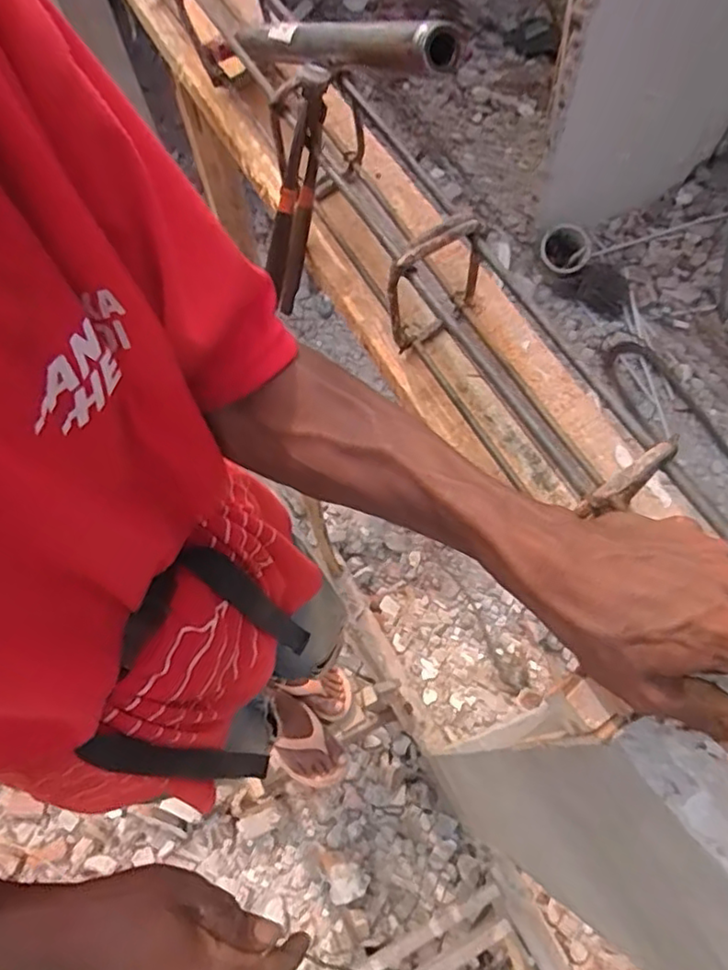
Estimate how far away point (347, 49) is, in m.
0.430
